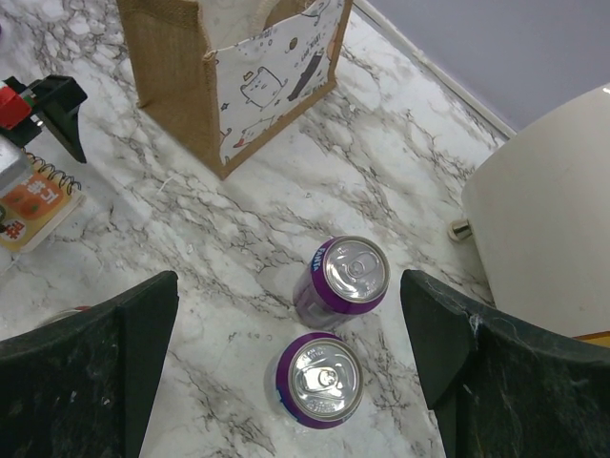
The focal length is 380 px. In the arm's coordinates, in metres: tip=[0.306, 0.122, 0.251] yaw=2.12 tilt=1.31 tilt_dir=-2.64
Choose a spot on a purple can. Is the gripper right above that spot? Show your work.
Purple can: at (344, 281)
Where the gripper would land: (247, 350)
Offset right in the image: about 0.062 m
Offset up in the image: about 0.037 m
Image right, in the arm's axes = (cos(yaw), sin(yaw)) = (cos(2.12), sin(2.12)) = (-0.522, 0.853)
Image up, in the arm's axes = (-sin(yaw), cos(yaw)) = (-0.853, -0.522)
Move = offset right * image right + offset up * image up = 0.062 * (-0.522, 0.853) + 0.037 * (-0.853, -0.522) = (-0.064, 0.034) m
Goal = tip + move = (0.306, 0.122) + (-0.064, 0.034) = (0.242, 0.156) m
Length of the move = sqrt((-0.064)^2 + 0.034^2) = 0.072 m
Lined up (within 0.02 m)? 0.072 >= 0.02, so no
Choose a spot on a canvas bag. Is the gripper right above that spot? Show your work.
Canvas bag: at (223, 85)
Where the gripper would land: (247, 350)
Offset right in the image: about -0.040 m
Offset up in the image: about 0.197 m
Image right, in the arm's axes = (cos(yaw), sin(yaw)) = (cos(2.12), sin(2.12)) = (-0.522, 0.853)
Image up, in the arm's axes = (-sin(yaw), cos(yaw)) = (-0.853, -0.522)
Move = offset right * image right + offset up * image up = -0.040 * (-0.522, 0.853) + 0.197 * (-0.853, -0.522) = (-0.147, -0.137) m
Goal = tip + move = (0.306, 0.122) + (-0.147, -0.137) = (0.159, -0.015) m
Length of the move = sqrt((-0.147)^2 + (-0.137)^2) = 0.201 m
Lined up (within 0.02 m)? 0.201 >= 0.02, so no
